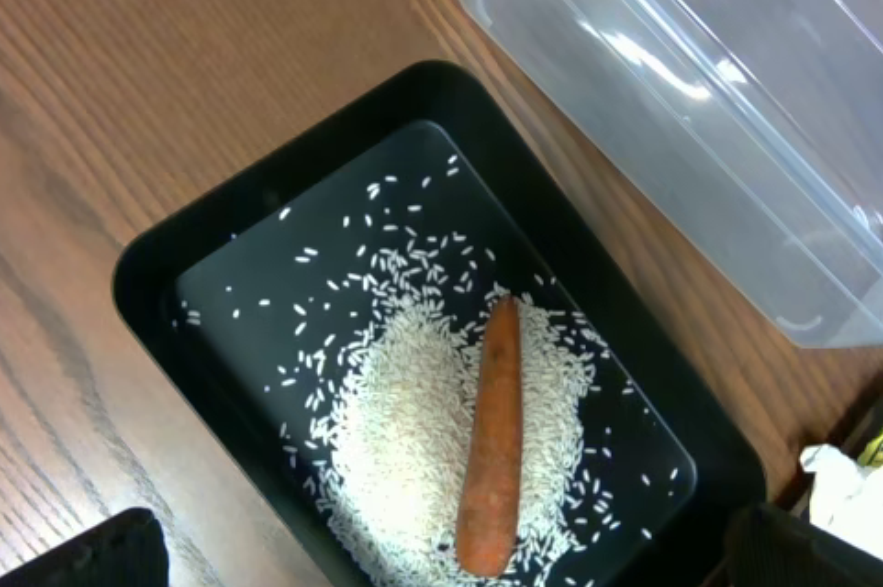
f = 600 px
the shallow black tray near <155, 272> or the small orange carrot near <489, 437> closer to fingers
small orange carrot
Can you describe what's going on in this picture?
A black tray sits at an angle on a wooden surface, with a pile of white rice in it and a carrot lying on top of the rice. A clear plastic container is at the upper right, and something white and yellow peeks in at the right edge. Dark gripper tips show at the bottom corners.
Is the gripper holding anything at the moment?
No, its fingers are spread wide apart with nothing held between them.
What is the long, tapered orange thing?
It's a carrot.
